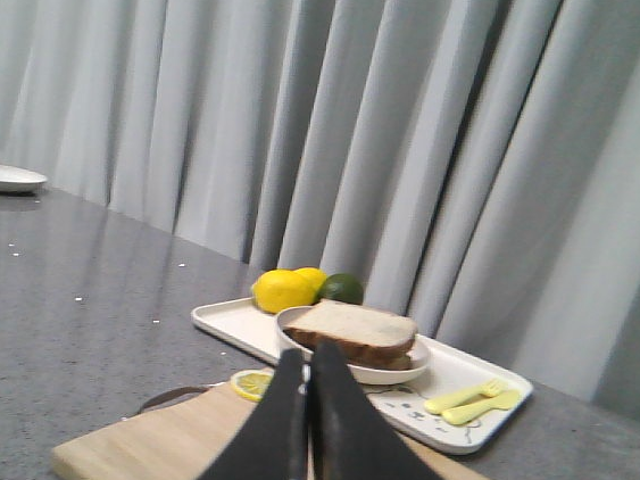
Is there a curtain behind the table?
Yes, a gray one.
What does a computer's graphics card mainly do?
It produces the images that are shown on the screen.
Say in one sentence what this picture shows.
A dark gripper reaches over a gray table holding a wooden board and a white tray with food and utensils on it.
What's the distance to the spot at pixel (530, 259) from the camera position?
I'd estimate 81.5 centimeters.
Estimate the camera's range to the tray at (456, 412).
The tray at (456, 412) sits about 58.3 centimeters away.
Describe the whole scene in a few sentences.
A dark gripper is in the foreground, above a light wooden board on a dark gray table. Behind the board, a white tray holds a bowl with bread in it, yellow and dark green fruit, and pale yellow-green utensils. A gray curtain hangs in the background, and part of a white dish shows at the far left.
